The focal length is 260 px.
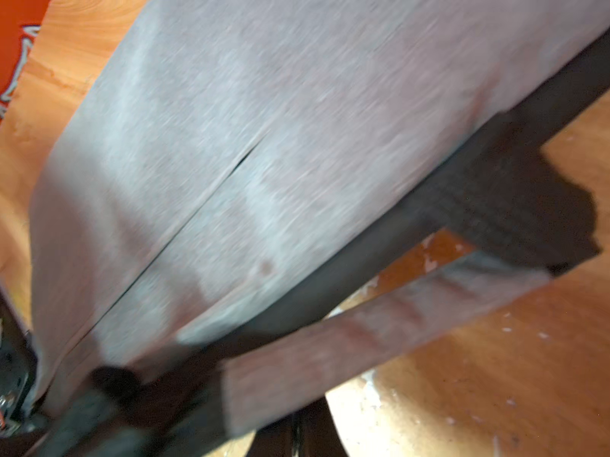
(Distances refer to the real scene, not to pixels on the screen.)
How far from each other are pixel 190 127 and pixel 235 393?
0.14m

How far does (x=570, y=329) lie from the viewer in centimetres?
11.2

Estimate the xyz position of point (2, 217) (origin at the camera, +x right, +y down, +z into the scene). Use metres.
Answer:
(-0.439, -0.015, 0.357)

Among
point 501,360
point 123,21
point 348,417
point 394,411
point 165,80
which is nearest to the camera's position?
point 394,411

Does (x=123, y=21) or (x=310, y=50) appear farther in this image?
(x=123, y=21)

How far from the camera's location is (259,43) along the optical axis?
0.14 metres

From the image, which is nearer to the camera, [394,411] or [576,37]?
[394,411]

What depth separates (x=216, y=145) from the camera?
0.473ft

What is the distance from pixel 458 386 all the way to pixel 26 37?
29.96 inches

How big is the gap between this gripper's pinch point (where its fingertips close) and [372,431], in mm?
72

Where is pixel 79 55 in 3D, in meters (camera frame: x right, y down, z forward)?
(-0.313, -0.224, 0.342)

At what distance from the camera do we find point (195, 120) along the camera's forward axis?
0.16m

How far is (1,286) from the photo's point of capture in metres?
0.32

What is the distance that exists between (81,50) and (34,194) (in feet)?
0.63

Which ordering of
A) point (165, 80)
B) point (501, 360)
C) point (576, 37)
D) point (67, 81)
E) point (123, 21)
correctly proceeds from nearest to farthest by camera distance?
point (576, 37) → point (501, 360) → point (165, 80) → point (123, 21) → point (67, 81)

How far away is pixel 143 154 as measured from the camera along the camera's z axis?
180 mm

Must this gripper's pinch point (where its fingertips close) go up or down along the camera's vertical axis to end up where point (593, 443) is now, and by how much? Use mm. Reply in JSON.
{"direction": "down", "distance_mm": 29}

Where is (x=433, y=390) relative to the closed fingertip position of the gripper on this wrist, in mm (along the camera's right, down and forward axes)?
(64, 24, 32)

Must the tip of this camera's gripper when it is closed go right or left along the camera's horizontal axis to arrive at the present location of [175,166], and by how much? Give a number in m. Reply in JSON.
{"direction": "left", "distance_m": 0.080}

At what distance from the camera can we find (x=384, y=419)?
0.08m

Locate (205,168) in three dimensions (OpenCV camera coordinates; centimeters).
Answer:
(-5.7, -3.2, 14.5)

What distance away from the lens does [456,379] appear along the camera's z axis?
125mm

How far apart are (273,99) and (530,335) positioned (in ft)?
0.52

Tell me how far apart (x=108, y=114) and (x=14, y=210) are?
26.7cm

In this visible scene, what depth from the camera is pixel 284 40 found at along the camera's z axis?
13.4 cm

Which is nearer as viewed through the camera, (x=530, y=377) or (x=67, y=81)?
(x=530, y=377)
